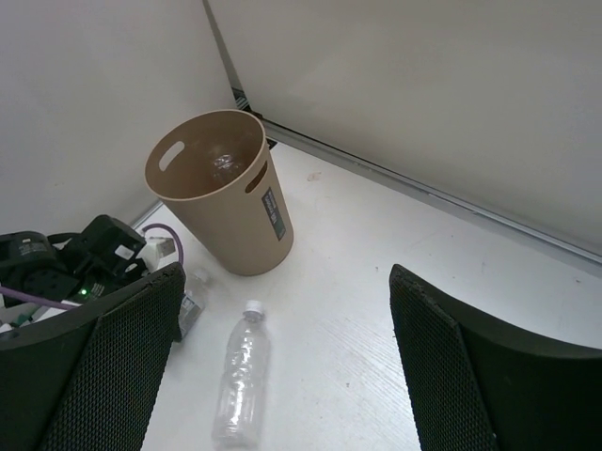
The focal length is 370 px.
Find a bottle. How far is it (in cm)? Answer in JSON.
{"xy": [237, 427], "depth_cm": 54.7}
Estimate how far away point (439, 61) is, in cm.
52.5
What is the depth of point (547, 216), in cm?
59.6
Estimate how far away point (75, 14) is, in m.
0.62
